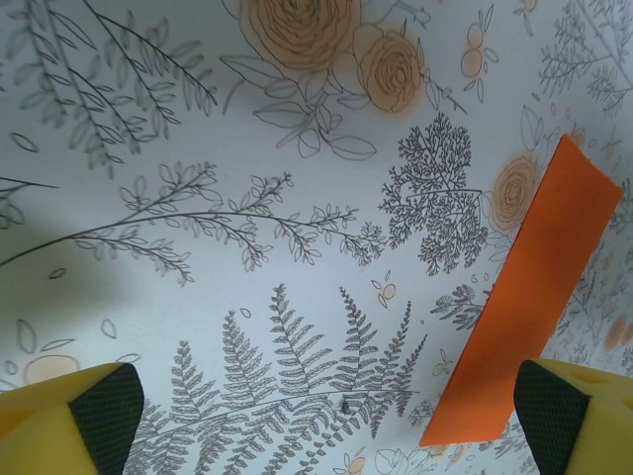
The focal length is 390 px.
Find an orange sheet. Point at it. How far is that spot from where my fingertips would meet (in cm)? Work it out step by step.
Where the fingertips would meet: at (327, 379), depth: about 9.4 cm
Orange sheet: at (577, 198), depth: about 24.1 cm
Ahead = object depth - fingertip depth = 24.1 - 9.4 = 14.7 cm
Right of the fingertips: about 16.1 cm
Down from the fingertips: about -5.9 cm
Straight-line distance = sqrt(ahead^2 + right^2 + down^2) = sqrt(14.7^2 + 16.1^2 + (-5.9)^2) = 22.6 cm
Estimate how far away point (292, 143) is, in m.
0.126
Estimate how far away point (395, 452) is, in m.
0.217
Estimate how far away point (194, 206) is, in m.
0.115
